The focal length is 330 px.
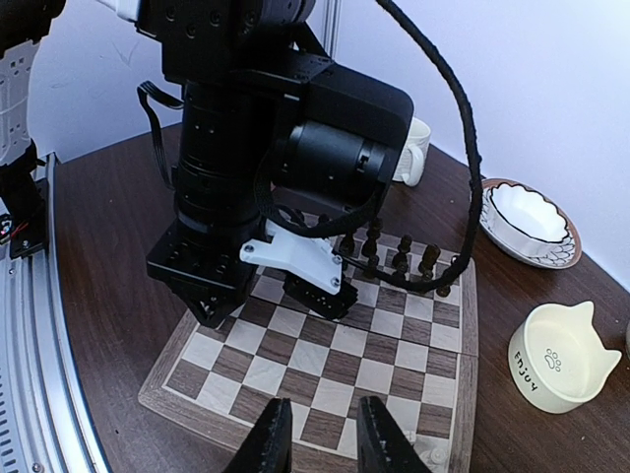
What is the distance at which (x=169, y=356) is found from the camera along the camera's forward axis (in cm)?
26.9

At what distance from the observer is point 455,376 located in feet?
0.905

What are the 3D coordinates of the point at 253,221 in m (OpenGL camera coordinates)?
(-0.042, 0.008, -0.211)

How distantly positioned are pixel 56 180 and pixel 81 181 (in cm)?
6.5

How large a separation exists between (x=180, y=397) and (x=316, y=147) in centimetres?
23.1

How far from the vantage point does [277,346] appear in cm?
28.9

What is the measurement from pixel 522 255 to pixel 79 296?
0.560 meters

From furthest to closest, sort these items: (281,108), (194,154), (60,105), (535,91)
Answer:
(60,105) > (535,91) > (194,154) > (281,108)

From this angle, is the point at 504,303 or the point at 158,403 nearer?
the point at 158,403

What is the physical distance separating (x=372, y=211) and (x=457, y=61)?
0.573m

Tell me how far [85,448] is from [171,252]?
0.715 feet

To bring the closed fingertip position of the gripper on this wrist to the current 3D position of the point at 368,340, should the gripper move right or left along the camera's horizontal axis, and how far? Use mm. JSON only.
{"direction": "right", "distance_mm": 44}

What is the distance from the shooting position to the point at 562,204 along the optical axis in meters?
0.492

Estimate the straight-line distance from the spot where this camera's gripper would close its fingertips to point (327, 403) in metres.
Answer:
0.184

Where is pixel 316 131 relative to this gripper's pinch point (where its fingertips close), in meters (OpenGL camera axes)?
(-0.003, 0.102, -0.059)

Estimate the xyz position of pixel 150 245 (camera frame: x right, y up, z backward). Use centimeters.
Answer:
(-21.9, -1.6, -39.3)

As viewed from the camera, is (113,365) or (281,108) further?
(113,365)

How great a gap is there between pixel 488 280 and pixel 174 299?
15.27 inches

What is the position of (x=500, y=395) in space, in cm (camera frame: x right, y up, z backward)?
(18.8, -16.8, -28.5)

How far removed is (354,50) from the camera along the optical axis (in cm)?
76.2

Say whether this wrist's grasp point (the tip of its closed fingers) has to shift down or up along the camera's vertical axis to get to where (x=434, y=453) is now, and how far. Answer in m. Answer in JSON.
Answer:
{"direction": "down", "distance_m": 0.126}

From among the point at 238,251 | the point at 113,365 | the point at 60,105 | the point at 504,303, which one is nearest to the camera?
the point at 238,251

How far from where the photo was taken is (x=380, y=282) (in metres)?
0.354

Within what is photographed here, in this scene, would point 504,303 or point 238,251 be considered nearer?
point 238,251

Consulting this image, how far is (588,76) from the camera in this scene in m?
0.374

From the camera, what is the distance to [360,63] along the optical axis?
76.6 cm

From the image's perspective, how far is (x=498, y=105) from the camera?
20.91 inches
